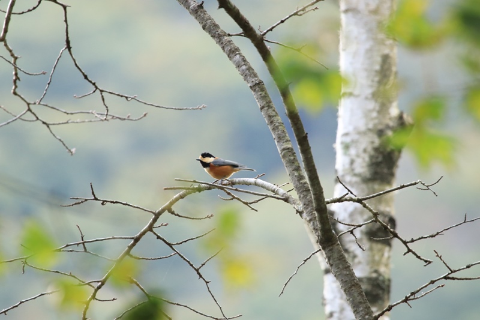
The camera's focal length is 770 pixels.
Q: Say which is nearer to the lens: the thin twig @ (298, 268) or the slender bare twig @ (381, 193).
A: Of the slender bare twig @ (381, 193) and the thin twig @ (298, 268), the one nearer the lens is the slender bare twig.
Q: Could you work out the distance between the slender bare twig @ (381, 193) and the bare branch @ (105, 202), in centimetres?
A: Straight-line distance, the slender bare twig @ (381, 193) to the bare branch @ (105, 202): 58 cm.
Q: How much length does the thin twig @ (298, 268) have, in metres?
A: The longest measurement of the thin twig @ (298, 268) is around 0.14 m.
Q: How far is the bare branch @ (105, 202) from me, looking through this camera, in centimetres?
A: The bare branch @ (105, 202) has a depth from the camera of 164 cm.
